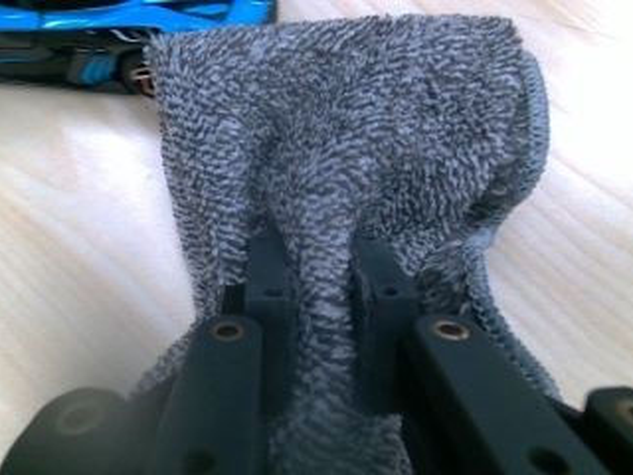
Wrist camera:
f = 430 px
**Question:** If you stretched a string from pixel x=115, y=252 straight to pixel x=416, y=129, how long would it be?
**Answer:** The distance is about 3.4 inches.

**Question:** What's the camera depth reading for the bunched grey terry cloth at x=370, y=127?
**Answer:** I'd say 3.5 inches.

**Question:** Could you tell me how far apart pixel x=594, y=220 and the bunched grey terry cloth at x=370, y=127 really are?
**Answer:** They're about 3.9 inches apart.

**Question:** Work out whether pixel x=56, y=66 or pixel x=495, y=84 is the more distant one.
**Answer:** Looks like pixel x=56, y=66.

